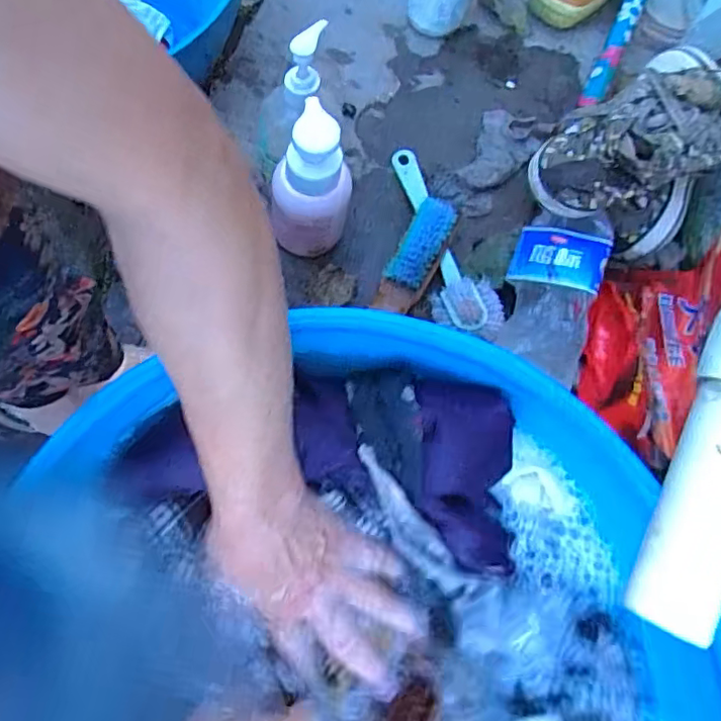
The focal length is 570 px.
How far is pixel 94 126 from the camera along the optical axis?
169 mm

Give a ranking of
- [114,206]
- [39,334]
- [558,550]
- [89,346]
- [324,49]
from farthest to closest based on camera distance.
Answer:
[324,49]
[558,550]
[89,346]
[39,334]
[114,206]

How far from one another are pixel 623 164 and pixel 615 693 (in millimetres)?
354

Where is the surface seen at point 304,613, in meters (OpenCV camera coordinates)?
(-0.038, 0.151, 0.368)

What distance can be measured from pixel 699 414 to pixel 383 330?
0.174 metres

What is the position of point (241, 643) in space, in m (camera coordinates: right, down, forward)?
(-0.072, 0.161, 0.344)

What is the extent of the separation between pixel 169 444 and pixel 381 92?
45.9 centimetres

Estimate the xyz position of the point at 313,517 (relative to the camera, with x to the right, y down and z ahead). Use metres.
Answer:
(-0.031, 0.091, 0.353)

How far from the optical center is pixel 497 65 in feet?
2.121

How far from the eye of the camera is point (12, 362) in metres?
0.258

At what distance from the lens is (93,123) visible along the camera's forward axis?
168 millimetres

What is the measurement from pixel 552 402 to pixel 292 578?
7.23 inches

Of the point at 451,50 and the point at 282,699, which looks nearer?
the point at 282,699

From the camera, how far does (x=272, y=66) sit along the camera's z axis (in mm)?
600

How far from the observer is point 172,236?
0.204 m

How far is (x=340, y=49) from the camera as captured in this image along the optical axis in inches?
24.55

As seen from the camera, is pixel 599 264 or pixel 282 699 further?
pixel 599 264

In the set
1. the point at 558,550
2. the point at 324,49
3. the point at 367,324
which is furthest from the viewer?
the point at 324,49

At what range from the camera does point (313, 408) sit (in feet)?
1.169

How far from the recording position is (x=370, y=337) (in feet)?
1.177

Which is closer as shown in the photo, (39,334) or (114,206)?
(114,206)

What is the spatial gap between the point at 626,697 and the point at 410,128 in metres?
0.499

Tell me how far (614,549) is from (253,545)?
0.220 metres
